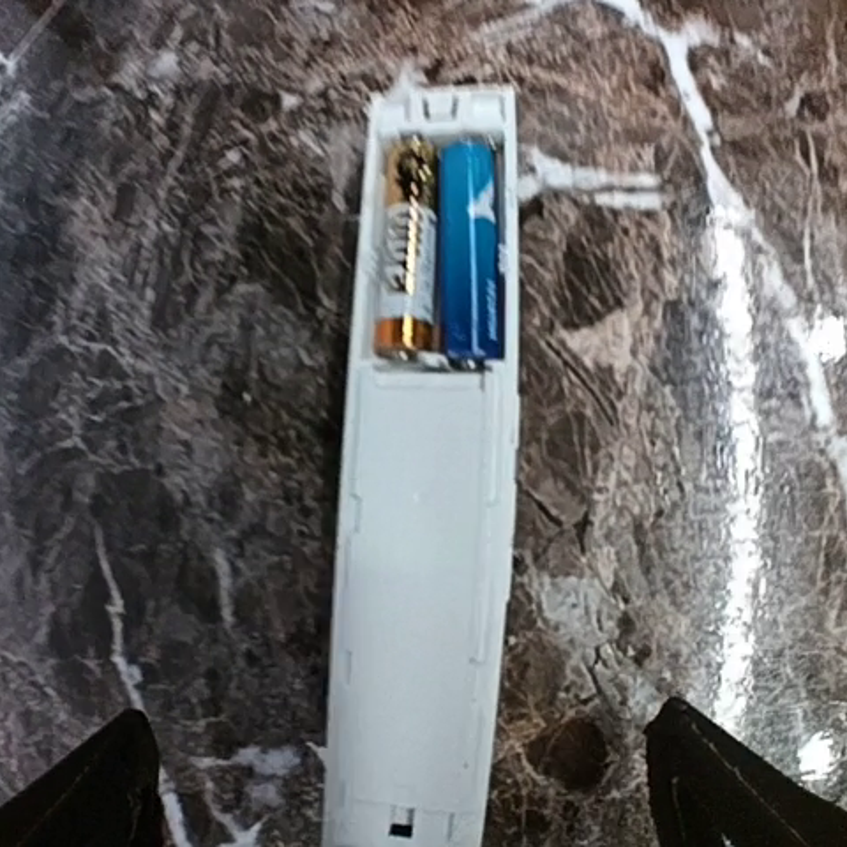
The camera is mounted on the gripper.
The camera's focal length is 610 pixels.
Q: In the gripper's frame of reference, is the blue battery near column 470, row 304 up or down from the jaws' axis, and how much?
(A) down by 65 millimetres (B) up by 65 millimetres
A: (B)
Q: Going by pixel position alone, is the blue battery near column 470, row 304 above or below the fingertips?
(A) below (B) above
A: (B)
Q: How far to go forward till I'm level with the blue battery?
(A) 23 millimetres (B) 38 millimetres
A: (B)
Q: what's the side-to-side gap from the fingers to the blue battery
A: right by 11 millimetres
